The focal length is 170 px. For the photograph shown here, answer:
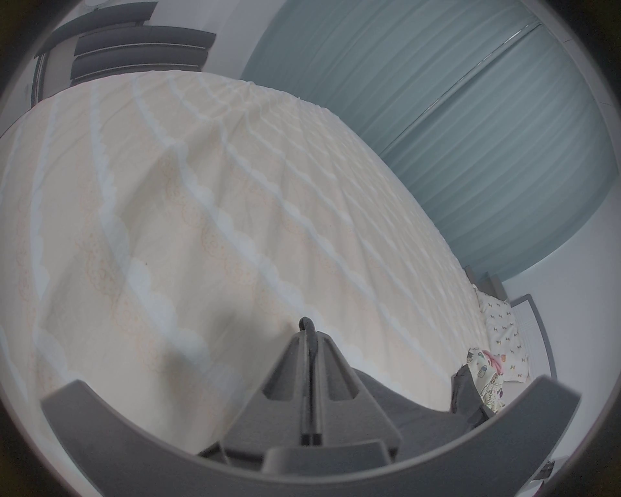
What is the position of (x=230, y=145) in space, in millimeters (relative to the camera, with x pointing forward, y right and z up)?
(181, -101, 132)

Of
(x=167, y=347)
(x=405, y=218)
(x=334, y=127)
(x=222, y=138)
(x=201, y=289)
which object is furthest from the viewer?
(x=334, y=127)

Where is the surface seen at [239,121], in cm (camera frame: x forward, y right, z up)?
(21.7, -11.3, 20.3)

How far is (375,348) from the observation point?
157 millimetres

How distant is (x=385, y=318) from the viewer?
0.621ft

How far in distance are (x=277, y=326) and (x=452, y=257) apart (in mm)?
1133

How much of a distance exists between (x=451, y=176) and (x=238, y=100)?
54.52 inches

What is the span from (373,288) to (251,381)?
0.169 metres

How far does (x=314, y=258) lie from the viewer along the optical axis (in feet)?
0.559

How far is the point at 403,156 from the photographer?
105.4 cm

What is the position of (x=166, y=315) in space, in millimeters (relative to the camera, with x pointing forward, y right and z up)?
(77, -86, -40)

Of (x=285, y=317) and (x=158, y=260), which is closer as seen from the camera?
(x=158, y=260)

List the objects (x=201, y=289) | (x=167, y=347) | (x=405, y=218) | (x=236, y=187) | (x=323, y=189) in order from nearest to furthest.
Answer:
(x=167, y=347) < (x=201, y=289) < (x=236, y=187) < (x=323, y=189) < (x=405, y=218)

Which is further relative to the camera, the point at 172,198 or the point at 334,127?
the point at 334,127

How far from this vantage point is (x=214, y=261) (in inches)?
4.39

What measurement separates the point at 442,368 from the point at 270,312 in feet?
1.102

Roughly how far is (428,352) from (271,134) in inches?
18.03

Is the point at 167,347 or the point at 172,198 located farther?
the point at 172,198

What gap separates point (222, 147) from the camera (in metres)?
0.171

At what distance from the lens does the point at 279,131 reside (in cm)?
28.3

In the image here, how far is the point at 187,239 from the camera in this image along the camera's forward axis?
0.105 meters

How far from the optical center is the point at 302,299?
0.455ft

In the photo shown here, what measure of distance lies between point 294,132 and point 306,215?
0.822 ft
